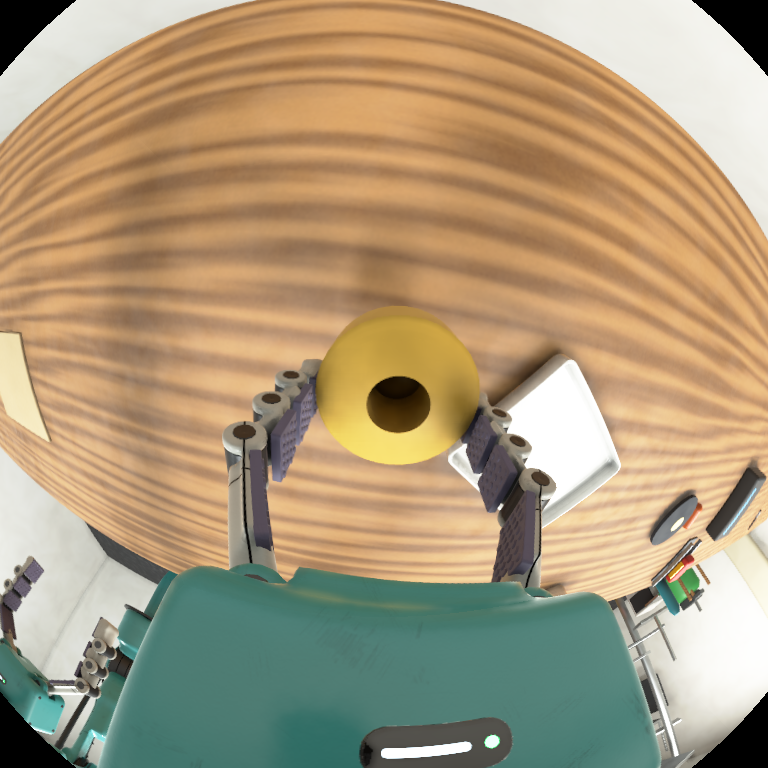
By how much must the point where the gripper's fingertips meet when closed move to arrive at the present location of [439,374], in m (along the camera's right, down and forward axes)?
(0.019, -0.015, -0.026)

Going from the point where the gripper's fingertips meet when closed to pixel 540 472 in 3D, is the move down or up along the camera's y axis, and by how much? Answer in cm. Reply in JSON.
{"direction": "down", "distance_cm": 2.2}

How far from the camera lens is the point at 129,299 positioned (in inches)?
8.36

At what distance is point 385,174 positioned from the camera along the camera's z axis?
0.18m

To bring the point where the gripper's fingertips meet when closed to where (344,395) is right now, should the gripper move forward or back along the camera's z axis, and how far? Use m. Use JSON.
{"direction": "back", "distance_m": 0.020}

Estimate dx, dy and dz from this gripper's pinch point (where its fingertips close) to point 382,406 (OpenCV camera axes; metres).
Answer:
(-0.006, 0.001, 0.003)

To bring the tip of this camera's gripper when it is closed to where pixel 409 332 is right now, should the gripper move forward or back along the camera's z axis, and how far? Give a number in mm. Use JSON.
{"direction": "back", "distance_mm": 30}

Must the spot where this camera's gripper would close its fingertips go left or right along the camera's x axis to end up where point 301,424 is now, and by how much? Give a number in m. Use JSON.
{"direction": "left", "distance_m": 0.039}

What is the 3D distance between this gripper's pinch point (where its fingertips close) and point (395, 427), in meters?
0.01

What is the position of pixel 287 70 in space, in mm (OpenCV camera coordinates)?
(-79, -256, 135)

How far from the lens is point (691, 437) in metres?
0.27

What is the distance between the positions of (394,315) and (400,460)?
0.07 m

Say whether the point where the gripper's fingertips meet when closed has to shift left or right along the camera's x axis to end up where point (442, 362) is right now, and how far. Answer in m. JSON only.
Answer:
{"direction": "right", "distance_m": 0.020}

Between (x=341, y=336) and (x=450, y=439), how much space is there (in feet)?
0.23

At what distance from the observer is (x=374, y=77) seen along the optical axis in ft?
0.46

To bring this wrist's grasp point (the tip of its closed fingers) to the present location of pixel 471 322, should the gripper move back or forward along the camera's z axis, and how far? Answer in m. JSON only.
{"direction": "forward", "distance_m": 0.072}

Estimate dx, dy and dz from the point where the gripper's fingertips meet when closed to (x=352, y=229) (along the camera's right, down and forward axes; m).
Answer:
(-0.028, -0.123, 0.046)

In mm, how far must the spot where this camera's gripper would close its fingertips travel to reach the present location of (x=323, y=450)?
147

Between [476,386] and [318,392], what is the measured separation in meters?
0.07

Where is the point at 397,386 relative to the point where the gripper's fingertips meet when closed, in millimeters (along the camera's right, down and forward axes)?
(3, -10, 13)
